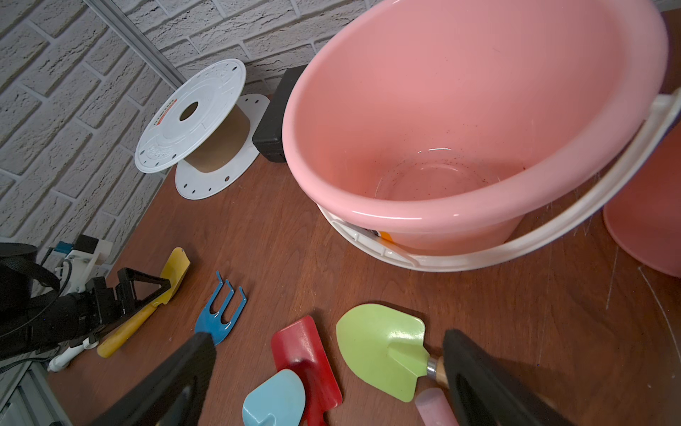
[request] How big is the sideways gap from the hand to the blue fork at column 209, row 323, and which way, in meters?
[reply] Left by 0.192 m.
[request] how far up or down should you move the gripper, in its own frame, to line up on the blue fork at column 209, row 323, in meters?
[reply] Down by 0.227 m.
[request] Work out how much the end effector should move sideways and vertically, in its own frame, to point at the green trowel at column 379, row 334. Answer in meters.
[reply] Right by 0.052 m; down by 0.143 m.
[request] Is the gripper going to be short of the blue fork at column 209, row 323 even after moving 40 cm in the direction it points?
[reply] No.
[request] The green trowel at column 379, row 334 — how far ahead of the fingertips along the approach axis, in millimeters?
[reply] 115 mm.
